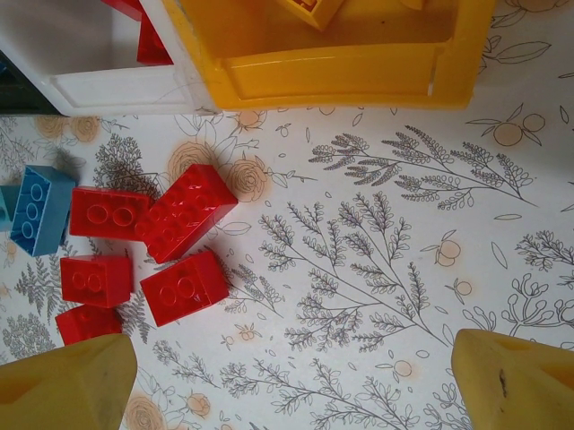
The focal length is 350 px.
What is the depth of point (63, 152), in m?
0.28
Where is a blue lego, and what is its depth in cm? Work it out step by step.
Pixel: (45, 199)
Edge pixels: (31, 256), (52, 168)
Size in pixels = sqrt((52 - 31)**2 + (256 - 168)**2) = 90 px
Physical size ~ 7.0 cm
Distance = focal length * physical size / size in pixels = 350 * 7.0 / 90 = 27.2 cm
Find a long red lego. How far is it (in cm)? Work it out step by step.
Pixel: (108, 214)
Edge pixels: (107, 237), (112, 190)
Size in pixels = sqrt((112 - 107)**2 + (237 - 190)**2) = 47 px
Physical size ~ 3.3 cm
Distance = focal length * physical size / size in pixels = 350 * 3.3 / 47 = 24.6 cm
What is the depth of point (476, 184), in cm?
16.8
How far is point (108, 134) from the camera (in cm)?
25.7
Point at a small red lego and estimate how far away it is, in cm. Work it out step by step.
Pixel: (190, 286)
Edge pixels: (148, 303), (222, 271)
Size in pixels = sqrt((222 - 148)**2 + (303 - 271)**2) = 81 px
Physical size ~ 5.2 cm
Distance = focal length * physical size / size in pixels = 350 * 5.2 / 81 = 22.5 cm
